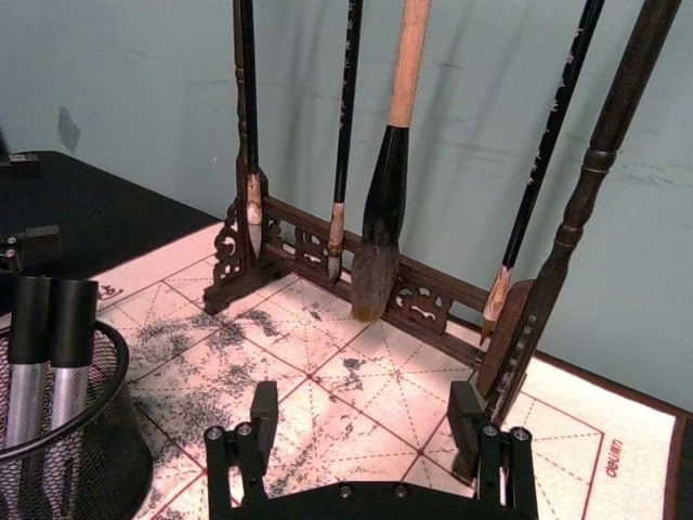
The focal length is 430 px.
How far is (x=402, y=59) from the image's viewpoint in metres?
0.22

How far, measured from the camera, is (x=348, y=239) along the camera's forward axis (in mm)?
312

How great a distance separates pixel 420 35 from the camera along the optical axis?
21.0cm

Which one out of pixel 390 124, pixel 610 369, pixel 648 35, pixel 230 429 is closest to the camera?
pixel 648 35

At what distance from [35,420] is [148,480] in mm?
77

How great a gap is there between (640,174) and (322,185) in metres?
0.28

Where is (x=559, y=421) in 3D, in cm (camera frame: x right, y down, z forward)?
(16.0, 12.0, 31.3)

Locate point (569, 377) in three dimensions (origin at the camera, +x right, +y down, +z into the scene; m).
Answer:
(0.186, 0.097, 0.349)

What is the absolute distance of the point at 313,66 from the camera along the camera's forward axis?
39.8cm

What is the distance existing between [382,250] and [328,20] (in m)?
0.23

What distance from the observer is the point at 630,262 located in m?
0.32

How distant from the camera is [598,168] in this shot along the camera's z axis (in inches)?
7.74

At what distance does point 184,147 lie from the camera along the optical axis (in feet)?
1.77

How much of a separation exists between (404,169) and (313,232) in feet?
0.37

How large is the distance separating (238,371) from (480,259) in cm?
23.1

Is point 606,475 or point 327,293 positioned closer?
point 606,475

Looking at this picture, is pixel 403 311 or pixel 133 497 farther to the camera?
pixel 403 311

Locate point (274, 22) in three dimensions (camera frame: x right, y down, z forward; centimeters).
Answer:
(-6.5, -22.5, 40.0)

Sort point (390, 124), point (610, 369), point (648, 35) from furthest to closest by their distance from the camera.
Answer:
1. point (610, 369)
2. point (390, 124)
3. point (648, 35)

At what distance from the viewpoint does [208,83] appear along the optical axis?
1.563 ft

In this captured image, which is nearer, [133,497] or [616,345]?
[133,497]

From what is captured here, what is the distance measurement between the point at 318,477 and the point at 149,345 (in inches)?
7.15

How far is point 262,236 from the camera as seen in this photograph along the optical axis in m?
0.37
